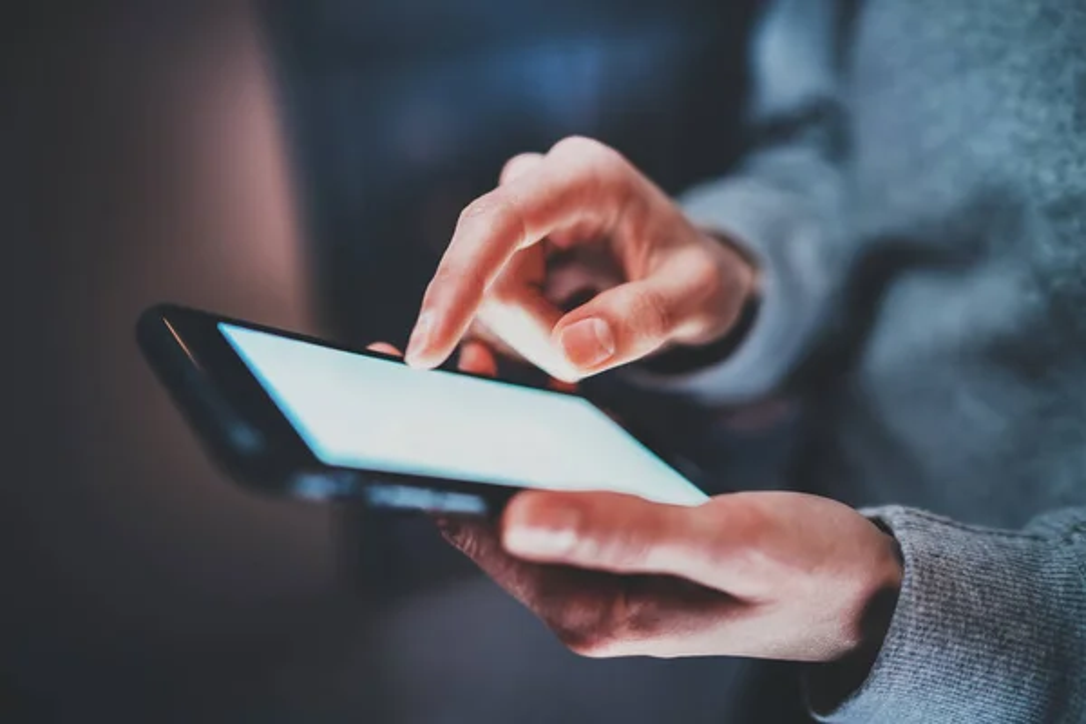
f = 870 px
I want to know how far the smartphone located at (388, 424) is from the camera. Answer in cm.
19.1cm
